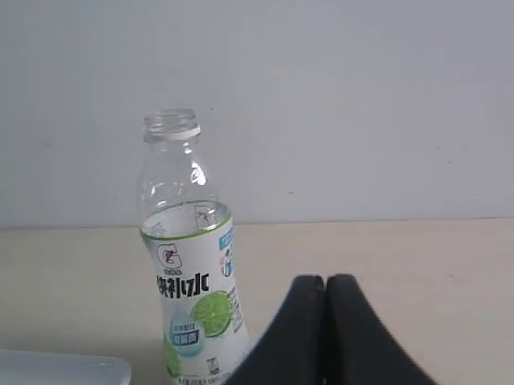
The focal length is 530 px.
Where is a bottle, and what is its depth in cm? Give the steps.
Location: (185, 222)
Edge pixels: (152, 257), (231, 242)
Span in the image = √((231 - 152)² + (257 - 242)²) = 80 px
True span ≈ 6.1 cm
Depth = focal length × true span / span in the image = 530 × 6.1 / 80 = 40.4 cm
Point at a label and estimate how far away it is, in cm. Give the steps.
Location: (205, 330)
Edge pixels: (162, 313), (238, 301)
Span in the image = √((238 - 162)² + (313 - 301)²) = 77 px
True span ≈ 6.0 cm
Depth = focal length × true span / span in the image = 530 × 6.0 / 77 = 41.3 cm
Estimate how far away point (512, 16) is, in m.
0.613
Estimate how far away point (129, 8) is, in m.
0.654
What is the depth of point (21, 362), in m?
0.490
